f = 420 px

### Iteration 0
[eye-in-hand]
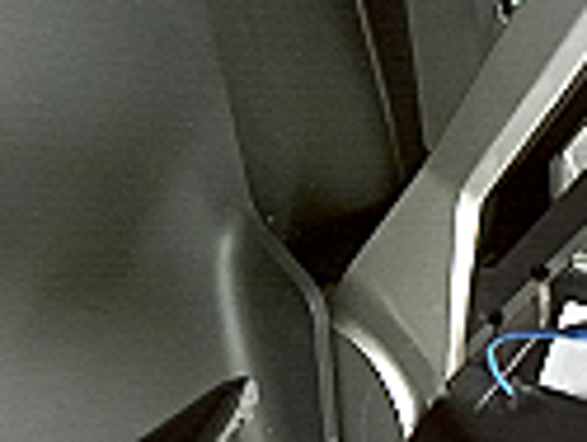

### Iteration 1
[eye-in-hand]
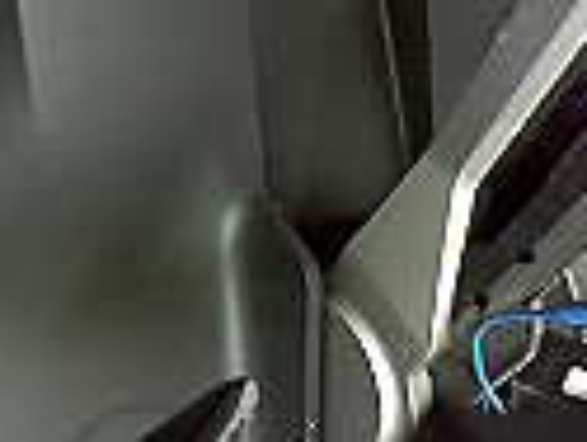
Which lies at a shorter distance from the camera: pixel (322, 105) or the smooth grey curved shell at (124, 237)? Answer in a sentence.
Of pixel (322, 105) and the smooth grey curved shell at (124, 237), the one in front from the camera's view is the smooth grey curved shell at (124, 237).
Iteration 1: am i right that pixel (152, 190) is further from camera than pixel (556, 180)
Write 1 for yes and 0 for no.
1
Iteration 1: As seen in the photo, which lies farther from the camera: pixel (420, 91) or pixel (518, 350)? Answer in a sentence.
Of pixel (420, 91) and pixel (518, 350), the more distant from the viewpoint is pixel (420, 91).
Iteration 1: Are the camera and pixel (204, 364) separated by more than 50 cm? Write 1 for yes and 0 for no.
0
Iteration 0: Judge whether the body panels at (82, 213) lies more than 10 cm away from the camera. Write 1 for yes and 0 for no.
1
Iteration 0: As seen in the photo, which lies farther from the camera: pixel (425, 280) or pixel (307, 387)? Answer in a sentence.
In terms of distance to the camera, between pixel (425, 280) and pixel (307, 387) the larger belongs to pixel (307, 387).
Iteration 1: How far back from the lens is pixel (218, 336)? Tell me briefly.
The distance from the camera to pixel (218, 336) is 25.3 cm.
